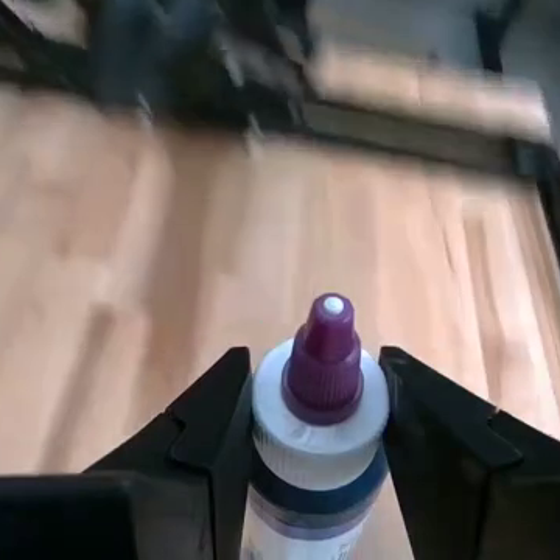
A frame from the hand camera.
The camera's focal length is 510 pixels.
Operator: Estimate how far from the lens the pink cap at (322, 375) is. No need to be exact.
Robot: Roughly 9 cm
